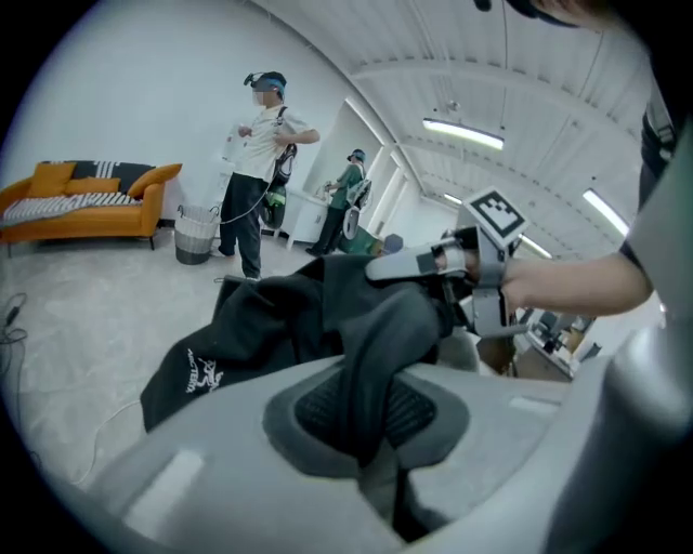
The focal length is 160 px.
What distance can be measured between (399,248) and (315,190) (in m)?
2.06

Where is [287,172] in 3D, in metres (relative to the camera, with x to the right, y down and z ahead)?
(-0.538, -0.822, 1.141)

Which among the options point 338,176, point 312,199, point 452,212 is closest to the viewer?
point 312,199

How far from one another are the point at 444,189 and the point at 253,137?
16.404 ft

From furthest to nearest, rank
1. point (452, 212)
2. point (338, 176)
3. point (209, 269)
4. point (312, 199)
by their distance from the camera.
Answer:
point (452, 212) → point (338, 176) → point (312, 199) → point (209, 269)

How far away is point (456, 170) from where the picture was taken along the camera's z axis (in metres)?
3.19

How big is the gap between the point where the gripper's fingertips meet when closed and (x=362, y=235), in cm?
329.5

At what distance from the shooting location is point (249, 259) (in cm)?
115.9

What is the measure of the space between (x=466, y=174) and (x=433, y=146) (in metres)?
1.18

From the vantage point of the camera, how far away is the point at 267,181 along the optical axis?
1035 mm

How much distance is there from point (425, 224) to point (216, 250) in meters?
5.32

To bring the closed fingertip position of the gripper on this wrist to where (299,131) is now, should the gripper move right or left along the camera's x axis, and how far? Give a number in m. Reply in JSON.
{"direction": "left", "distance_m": 0.402}

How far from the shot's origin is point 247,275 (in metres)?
1.21

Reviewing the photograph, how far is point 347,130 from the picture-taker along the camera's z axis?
227.2 centimetres

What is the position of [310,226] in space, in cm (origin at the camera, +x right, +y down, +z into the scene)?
(-64.2, -69.7, 228.8)

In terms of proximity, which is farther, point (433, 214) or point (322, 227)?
point (433, 214)

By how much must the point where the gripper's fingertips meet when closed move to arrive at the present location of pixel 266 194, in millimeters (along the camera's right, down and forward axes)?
(-703, -693, 1027)

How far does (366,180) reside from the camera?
6.864 ft

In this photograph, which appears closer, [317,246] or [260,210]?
[260,210]

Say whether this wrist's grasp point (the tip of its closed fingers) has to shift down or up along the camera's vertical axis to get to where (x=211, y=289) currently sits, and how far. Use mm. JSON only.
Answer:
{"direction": "down", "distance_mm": 56}

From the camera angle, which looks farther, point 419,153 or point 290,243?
point 419,153

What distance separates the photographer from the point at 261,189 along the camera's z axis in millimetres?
1048

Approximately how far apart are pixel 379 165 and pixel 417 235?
2638 millimetres

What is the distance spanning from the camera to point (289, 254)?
2088 mm

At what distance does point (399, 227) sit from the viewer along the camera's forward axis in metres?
4.88

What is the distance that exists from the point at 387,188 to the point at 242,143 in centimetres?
359.1

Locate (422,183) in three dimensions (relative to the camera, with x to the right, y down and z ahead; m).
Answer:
(2.089, -2.789, 4.422)
